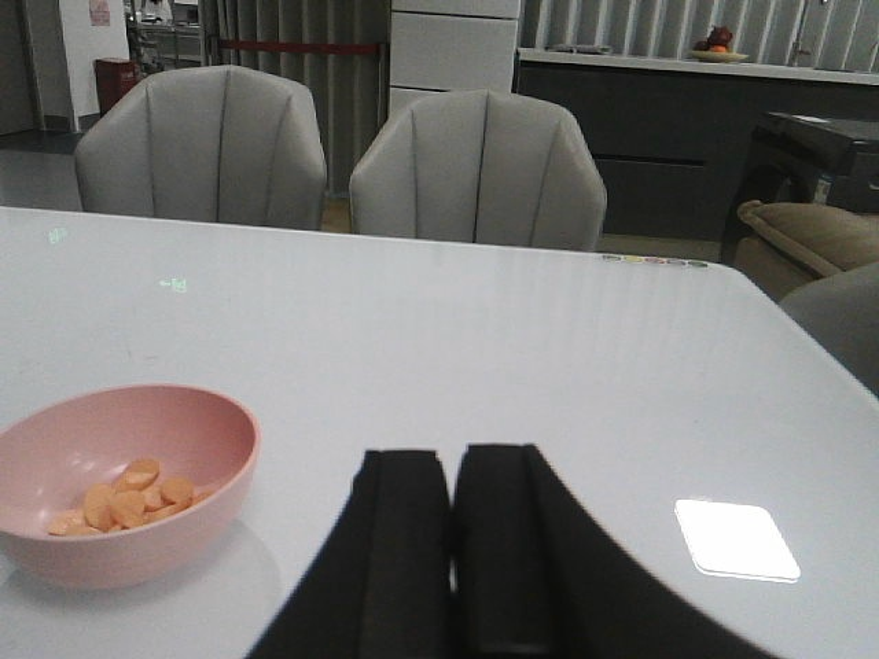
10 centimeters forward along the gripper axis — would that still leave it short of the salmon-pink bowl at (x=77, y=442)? yes
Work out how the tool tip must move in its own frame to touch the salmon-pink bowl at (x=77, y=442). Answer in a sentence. Measured from the fingertips in gripper coordinates, the salmon-pink bowl at (x=77, y=442) lies 20.1 centimeters left, 12.6 centimeters down and 22.6 centimeters forward.
